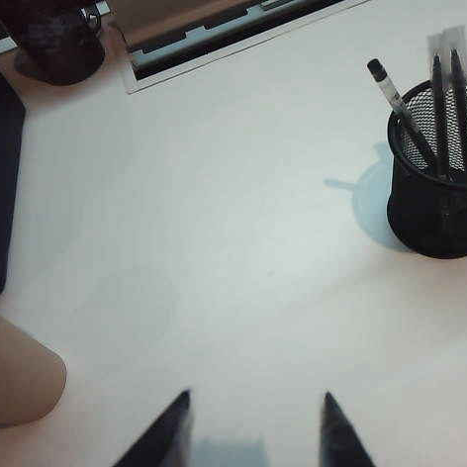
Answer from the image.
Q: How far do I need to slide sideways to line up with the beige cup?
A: Left by 16.4 centimetres.
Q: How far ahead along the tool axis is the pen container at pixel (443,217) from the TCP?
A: Approx. 19.8 centimetres.
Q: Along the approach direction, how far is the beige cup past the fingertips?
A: Approx. 13.3 centimetres.
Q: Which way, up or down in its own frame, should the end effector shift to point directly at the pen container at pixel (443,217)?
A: Down.
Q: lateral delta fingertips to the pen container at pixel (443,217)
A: Right by 10.2 centimetres.
